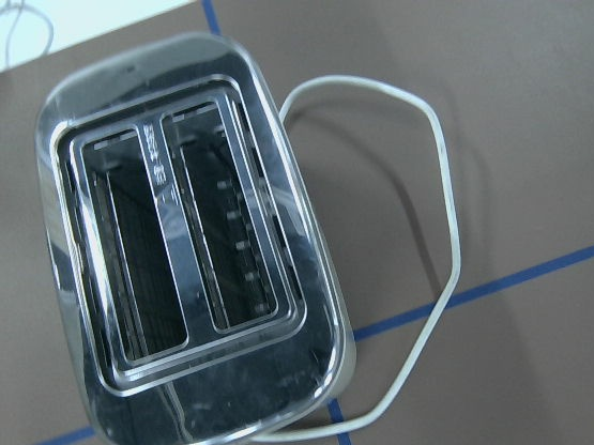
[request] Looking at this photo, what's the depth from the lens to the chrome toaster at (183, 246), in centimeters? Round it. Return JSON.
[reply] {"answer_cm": 29}
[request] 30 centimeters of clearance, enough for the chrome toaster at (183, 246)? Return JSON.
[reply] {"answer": true}
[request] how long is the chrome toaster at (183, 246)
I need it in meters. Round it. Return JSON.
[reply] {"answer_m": 0.26}
